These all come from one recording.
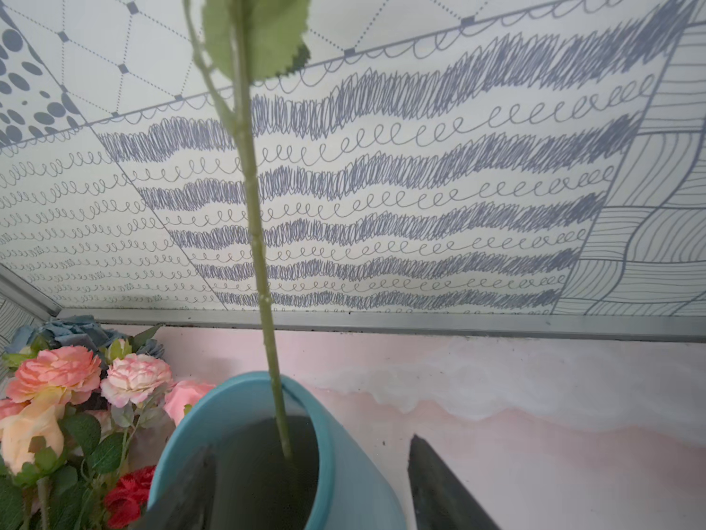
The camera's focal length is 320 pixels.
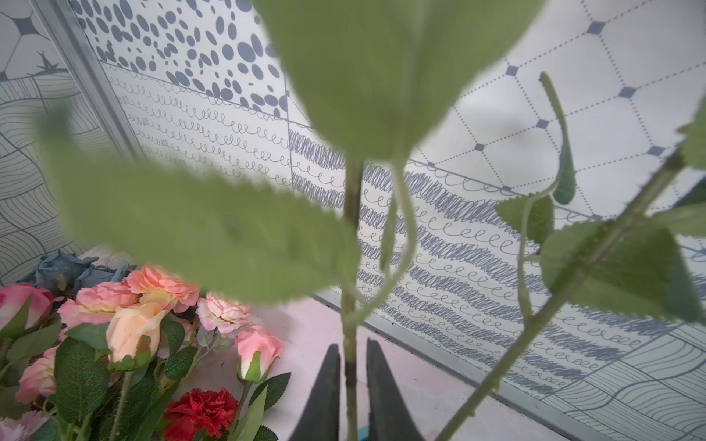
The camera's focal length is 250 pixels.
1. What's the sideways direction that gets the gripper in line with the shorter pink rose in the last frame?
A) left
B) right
A
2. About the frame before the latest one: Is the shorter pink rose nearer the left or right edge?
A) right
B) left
B
